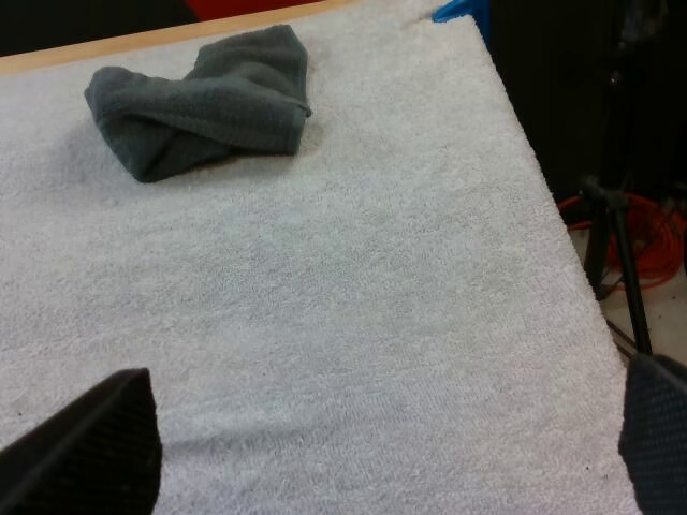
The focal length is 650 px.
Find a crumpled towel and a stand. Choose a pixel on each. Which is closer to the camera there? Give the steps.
Crumpled towel: at (198, 103), depth ~ 48.8 cm
Stand: at (629, 274), depth ~ 103.3 cm
Compare the depths: 48.8 < 103.3
Closer to the camera: crumpled towel
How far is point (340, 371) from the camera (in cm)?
37.8
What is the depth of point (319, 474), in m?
0.338
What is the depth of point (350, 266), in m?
0.431
